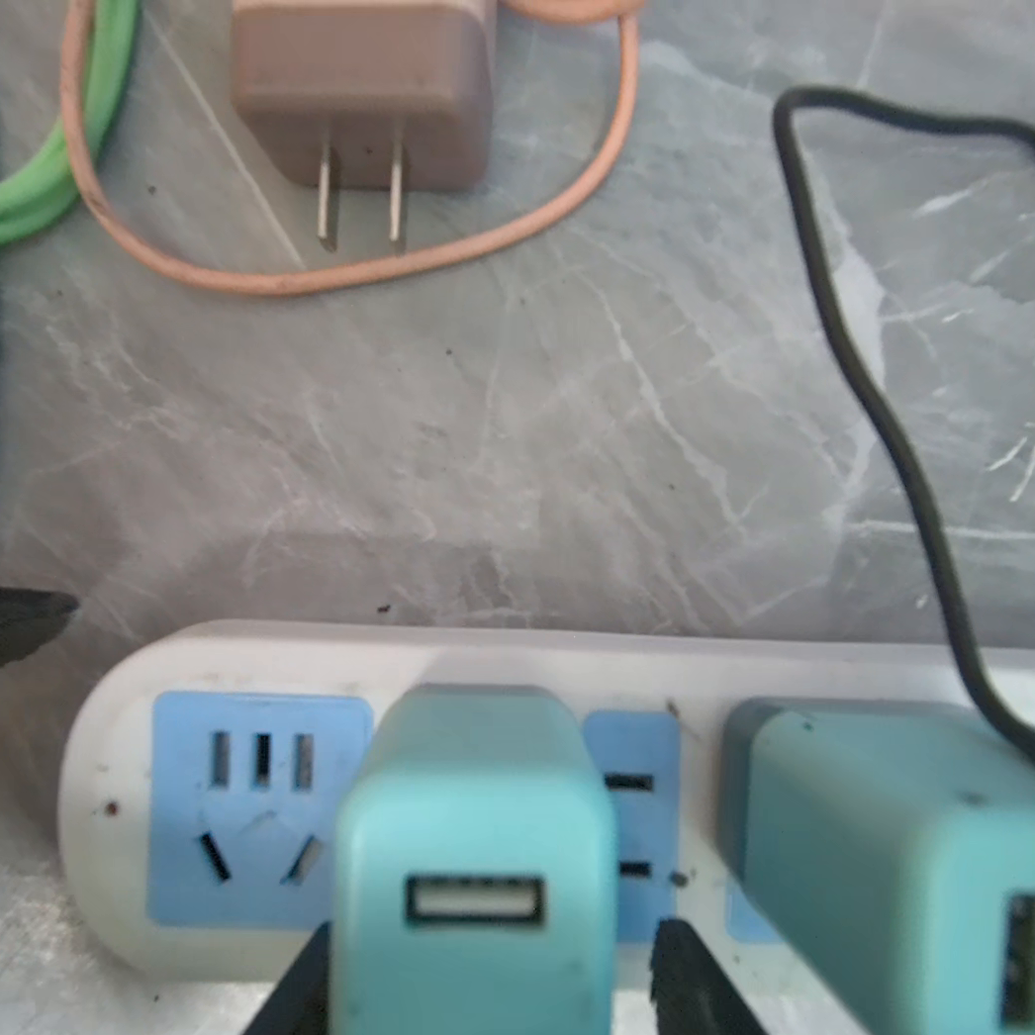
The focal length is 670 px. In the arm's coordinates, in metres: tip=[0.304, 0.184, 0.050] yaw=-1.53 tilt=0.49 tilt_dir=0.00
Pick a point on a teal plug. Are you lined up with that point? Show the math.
Teal plug: at (476, 834)
Where the gripper would land: (509, 959)
Error right in the image ≈ -0.004 m
Error up in the image ≈ 0.028 m
Image right, in the arm's axes = (cos(yaw), sin(yaw)) = (cos(-1.53), sin(-1.53)) = (0.041, -0.999)
Image up, in the arm's axes = (-sin(yaw), cos(yaw)) = (0.999, 0.041)
Move = error right × image right + error up × image up = -0.004 × (0.041, -0.999) + 0.028 × (0.999, 0.041) = (0.028, 0.005) m
New position = tip + move = (0.304, 0.184) + (0.028, 0.005) = (0.332, 0.189) m
Distance to move = √(0.028² + 0.005²) = 0.028 m
Lined up (within 0.02 m)? 0.028 ≥ 0.02, so no
